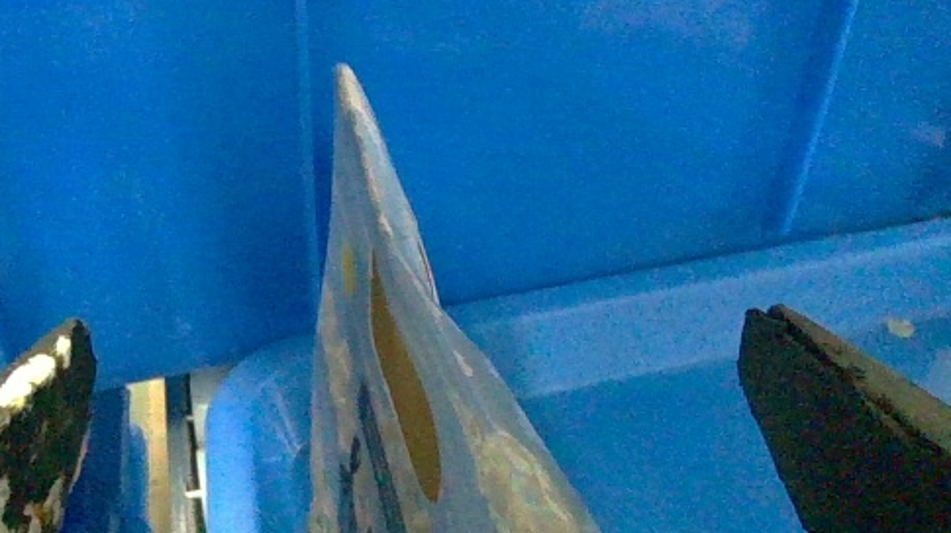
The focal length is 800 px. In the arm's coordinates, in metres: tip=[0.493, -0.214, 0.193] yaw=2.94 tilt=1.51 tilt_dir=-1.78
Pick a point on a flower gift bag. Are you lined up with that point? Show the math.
Flower gift bag: pixel (404, 481)
Spot straight below the gripper: (427, 353)
Gap right in the picture ≈ -0.002 m
Gap up in the picture ≈ 0.001 m
Picture right, in the arm's axes = (cos(yaw), sin(yaw)) = (cos(2.94), sin(2.94)) = (-0.980, 0.200)
Picture up, in the arm's axes = (-sin(yaw), cos(yaw)) = (-0.200, -0.980)
Move = gap right × picture right + gap up × picture up = -0.002 × (-0.980, 0.200) + 0.001 × (-0.200, -0.980) = (0.002, -0.001) m
New position = tip + move = (0.493, -0.214) + (0.002, -0.001) = (0.495, -0.215) m
Length of the move = √(0.002² + (-0.001)²) = 0.002 m
Lined up (within 0.02 m)? 0.002 < 0.02, so yes
